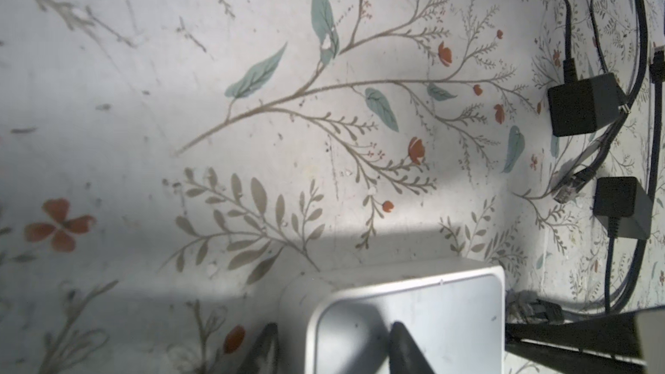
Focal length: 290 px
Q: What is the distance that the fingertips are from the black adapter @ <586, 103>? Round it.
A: 22 centimeters
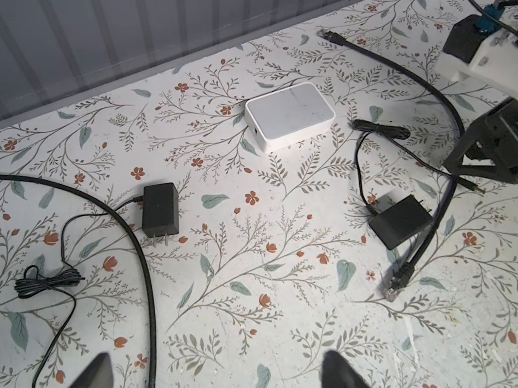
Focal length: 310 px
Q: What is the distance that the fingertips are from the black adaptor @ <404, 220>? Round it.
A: 30 centimeters
